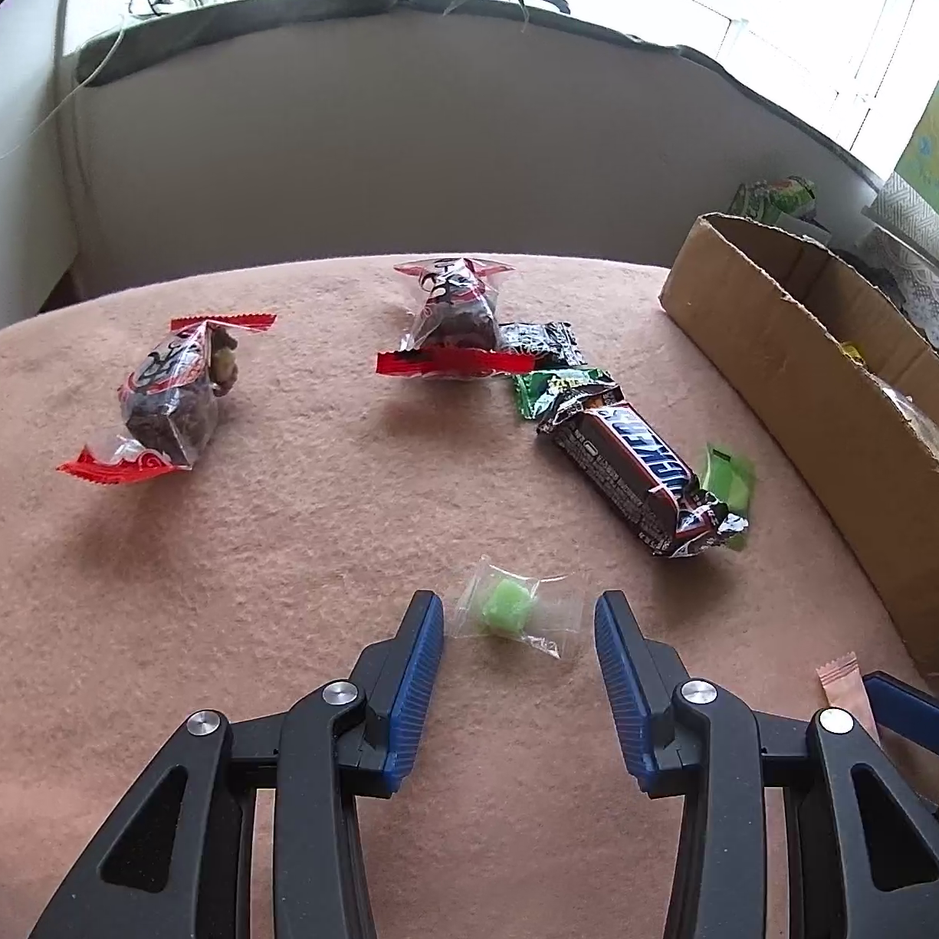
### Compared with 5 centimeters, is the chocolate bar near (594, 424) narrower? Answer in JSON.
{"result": true}

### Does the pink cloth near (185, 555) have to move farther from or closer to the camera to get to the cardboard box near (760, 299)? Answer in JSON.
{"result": "farther"}

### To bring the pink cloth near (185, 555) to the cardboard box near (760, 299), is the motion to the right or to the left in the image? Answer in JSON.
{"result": "right"}

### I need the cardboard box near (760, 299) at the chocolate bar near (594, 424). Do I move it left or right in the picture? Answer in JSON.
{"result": "left"}

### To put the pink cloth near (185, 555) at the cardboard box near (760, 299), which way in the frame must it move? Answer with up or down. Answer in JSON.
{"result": "up"}

